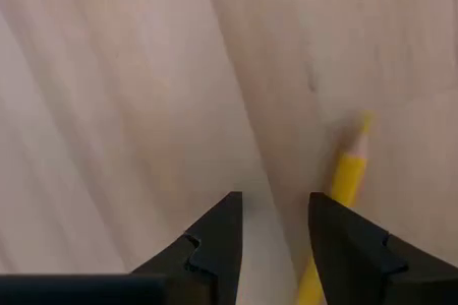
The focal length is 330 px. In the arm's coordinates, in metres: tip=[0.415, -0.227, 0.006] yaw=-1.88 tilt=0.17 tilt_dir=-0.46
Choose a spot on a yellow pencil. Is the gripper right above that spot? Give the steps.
Yellow pencil: pixel (341, 192)
Going straight down, the gripper lands at: (278, 201)
Error right in the picture ≈ 0.021 m
Error up in the picture ≈ 0.004 m
Picture right, in the arm's axes = (cos(yaw), sin(yaw)) = (cos(-1.88), sin(-1.88)) = (-0.304, -0.953)
Picture up, in the arm's axes = (-sin(yaw), cos(yaw)) = (0.953, -0.304)
Move = error right · picture right + error up · picture up = 0.021 · (-0.304, -0.953) + 0.004 · (0.953, -0.304) = (-0.003, -0.021) m
Target = tip + move = (0.415, -0.227) + (-0.003, -0.021) = (0.412, -0.248) m
Distance to move = √((-0.003)² + (-0.021)²) = 0.021 m
Lined up (within 0.02 m)? 0.021 ≥ 0.02, so no
